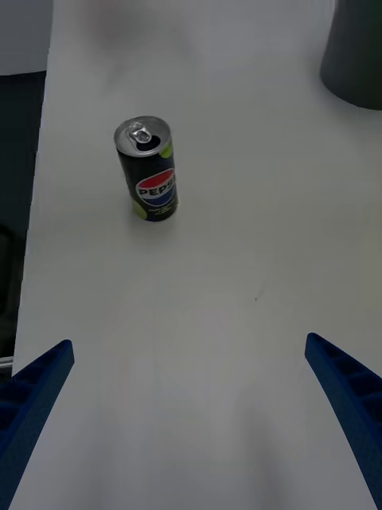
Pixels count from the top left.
The span of the can from edge to edge is 1.9 inches.
The span of the can along its longest direction is 4.3 inches.
Given the can and the gray bin, the farther one from the lens is the gray bin.
